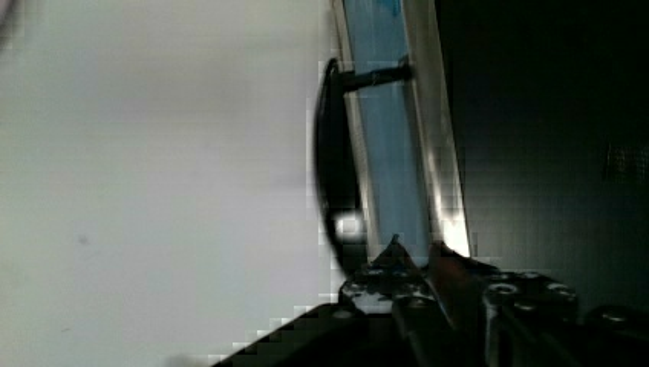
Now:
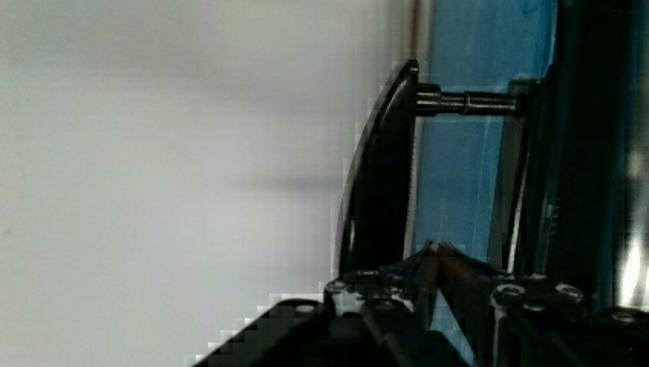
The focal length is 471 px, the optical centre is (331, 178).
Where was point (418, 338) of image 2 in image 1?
on the gripper
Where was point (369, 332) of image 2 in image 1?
on the gripper
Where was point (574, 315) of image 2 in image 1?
on the gripper
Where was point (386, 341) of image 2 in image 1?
on the gripper
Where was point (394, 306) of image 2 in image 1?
on the gripper
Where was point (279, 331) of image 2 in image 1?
on the gripper
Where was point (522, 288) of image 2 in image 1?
on the gripper
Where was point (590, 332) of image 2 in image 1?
on the gripper
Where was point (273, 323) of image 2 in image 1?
on the gripper
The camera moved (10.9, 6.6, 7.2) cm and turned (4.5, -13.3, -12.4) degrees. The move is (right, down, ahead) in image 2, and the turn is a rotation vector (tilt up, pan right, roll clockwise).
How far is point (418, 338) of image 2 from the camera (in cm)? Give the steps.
In image 1: it moves with the camera, so can't triangulate
Estimated depth ≈ 8.7 cm
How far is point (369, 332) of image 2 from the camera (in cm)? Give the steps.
In image 1: it moves with the camera, so can't triangulate
Estimated depth ≈ 9.0 cm
